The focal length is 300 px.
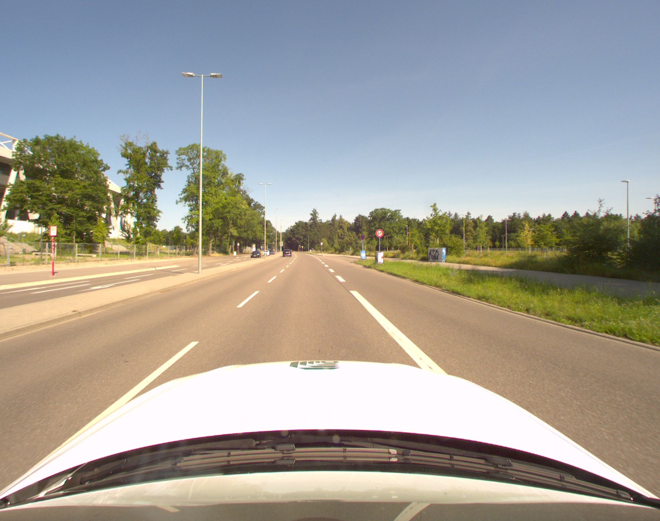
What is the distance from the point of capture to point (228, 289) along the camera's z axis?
453 inches

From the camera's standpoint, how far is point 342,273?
18.9 m

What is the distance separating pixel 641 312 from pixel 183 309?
1013 cm

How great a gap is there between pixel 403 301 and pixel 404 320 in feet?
8.19

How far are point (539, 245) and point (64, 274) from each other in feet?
175

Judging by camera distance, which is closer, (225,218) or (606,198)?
(606,198)

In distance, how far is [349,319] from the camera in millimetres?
6615

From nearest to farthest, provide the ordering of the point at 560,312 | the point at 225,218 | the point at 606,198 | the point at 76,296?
the point at 560,312
the point at 76,296
the point at 606,198
the point at 225,218

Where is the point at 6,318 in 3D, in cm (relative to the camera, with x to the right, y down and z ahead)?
(-702, 124, 606)

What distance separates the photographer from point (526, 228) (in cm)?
6616

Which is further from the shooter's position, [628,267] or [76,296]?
[628,267]

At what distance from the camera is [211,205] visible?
185 feet

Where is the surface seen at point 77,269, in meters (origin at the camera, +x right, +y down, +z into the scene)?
(-20.47, 0.73, 22.85)

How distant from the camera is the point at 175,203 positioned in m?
53.3

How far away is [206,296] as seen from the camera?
385 inches

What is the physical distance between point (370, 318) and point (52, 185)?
176 ft

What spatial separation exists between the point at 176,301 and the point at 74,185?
1931 inches

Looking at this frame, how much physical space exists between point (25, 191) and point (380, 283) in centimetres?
5112

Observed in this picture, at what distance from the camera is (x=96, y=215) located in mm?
50951

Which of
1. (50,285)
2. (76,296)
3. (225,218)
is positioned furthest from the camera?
(225,218)

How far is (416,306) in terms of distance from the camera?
834 centimetres

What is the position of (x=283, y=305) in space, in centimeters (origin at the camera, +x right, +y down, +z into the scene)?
(-131, 121, 821)

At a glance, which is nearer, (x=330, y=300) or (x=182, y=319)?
(x=182, y=319)
